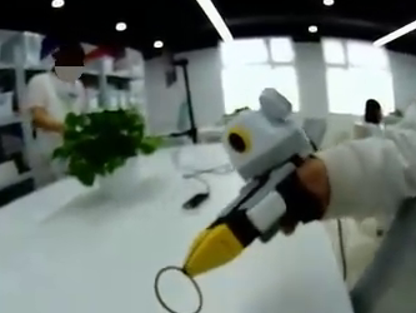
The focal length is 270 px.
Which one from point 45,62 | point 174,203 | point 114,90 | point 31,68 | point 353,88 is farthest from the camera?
point 353,88

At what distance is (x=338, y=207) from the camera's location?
0.888ft

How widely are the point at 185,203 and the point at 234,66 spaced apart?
15.992 ft

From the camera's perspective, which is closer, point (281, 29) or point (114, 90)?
point (114, 90)

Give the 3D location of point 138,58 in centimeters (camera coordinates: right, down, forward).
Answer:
(-122.0, -188.0, 462.9)

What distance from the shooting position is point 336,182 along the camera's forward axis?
26.3cm

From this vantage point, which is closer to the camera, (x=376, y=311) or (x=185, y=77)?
(x=376, y=311)

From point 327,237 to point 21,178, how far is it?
2.478m

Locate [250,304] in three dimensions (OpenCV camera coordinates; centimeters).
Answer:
(6.2, 19.0, 30.8)

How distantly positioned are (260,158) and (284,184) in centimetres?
4.4

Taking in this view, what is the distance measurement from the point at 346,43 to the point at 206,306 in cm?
578.4

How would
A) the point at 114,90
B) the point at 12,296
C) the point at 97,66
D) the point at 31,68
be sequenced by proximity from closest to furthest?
the point at 12,296 → the point at 31,68 → the point at 97,66 → the point at 114,90

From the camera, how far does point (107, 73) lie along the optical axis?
3467 millimetres

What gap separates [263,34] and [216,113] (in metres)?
1.950

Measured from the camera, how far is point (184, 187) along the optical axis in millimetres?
889

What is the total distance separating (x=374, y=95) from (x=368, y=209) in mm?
5540

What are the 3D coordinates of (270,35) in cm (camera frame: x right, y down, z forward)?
(130.3, -248.2, 492.4)

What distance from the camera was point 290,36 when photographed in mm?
4833

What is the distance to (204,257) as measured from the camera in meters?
0.196

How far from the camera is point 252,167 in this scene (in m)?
0.271

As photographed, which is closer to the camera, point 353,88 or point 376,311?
point 376,311

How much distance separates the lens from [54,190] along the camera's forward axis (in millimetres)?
1033

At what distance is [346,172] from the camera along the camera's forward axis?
0.267 m
